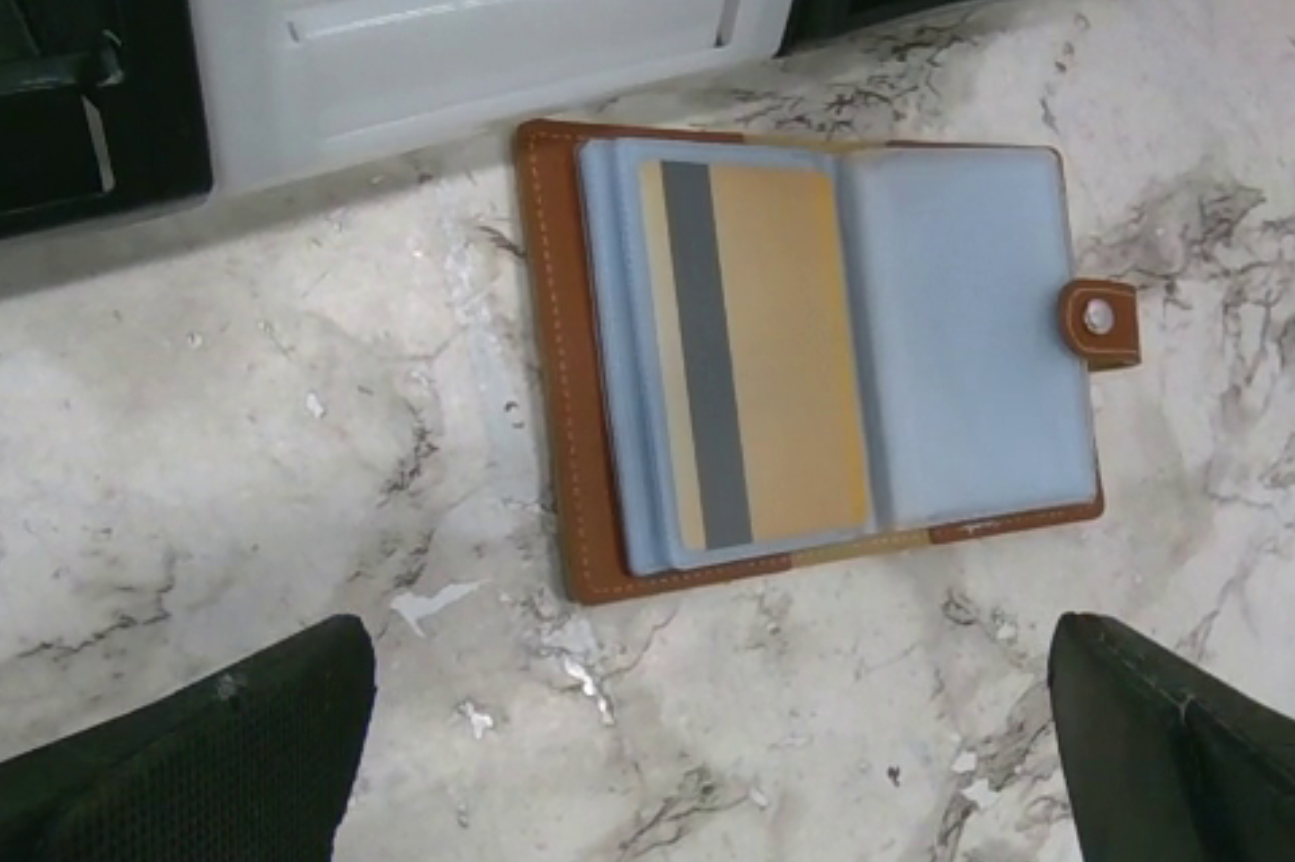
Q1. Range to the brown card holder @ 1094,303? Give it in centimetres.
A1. approximately 30 centimetres

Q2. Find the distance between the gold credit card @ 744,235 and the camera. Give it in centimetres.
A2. approximately 27 centimetres

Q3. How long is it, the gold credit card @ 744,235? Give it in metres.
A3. approximately 0.09 metres

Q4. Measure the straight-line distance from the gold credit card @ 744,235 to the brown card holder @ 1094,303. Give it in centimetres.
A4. approximately 10 centimetres

